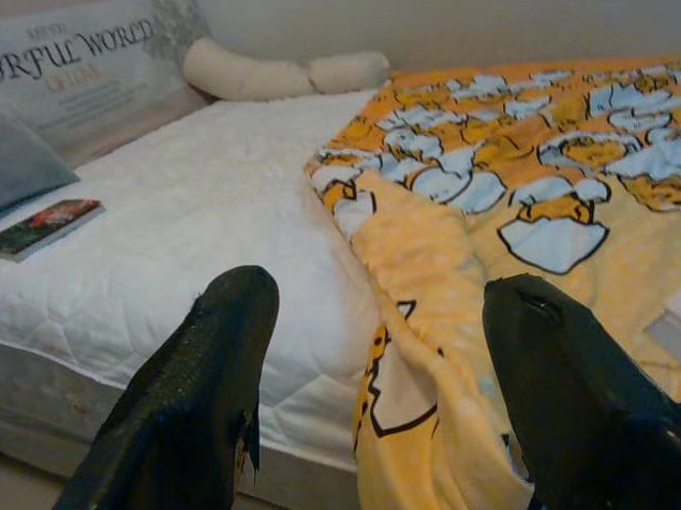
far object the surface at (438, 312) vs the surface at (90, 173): The surface at (90, 173)
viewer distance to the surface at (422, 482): 11.6 in
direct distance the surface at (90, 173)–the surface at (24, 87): 11.7 in
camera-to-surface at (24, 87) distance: 47.0 in
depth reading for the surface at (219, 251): 28.1 in
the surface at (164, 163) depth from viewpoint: 45.5 in
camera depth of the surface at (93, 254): 30.6 in
